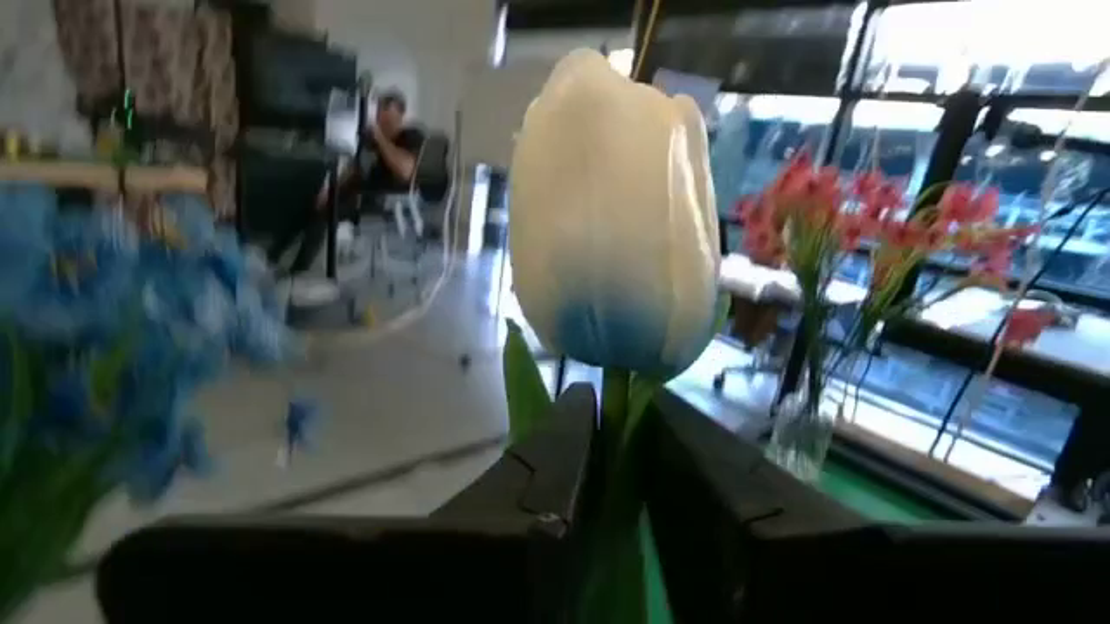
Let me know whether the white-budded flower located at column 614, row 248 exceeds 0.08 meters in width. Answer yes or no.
no
